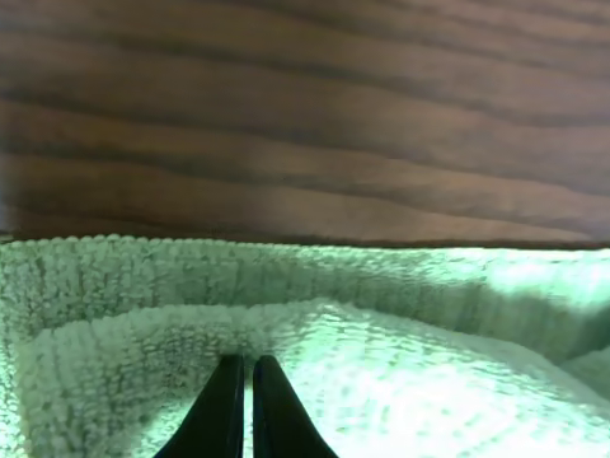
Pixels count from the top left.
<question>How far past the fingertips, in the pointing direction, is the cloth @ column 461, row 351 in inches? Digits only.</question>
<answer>0.6</answer>
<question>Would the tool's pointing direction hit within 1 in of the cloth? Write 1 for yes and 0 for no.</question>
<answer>0</answer>
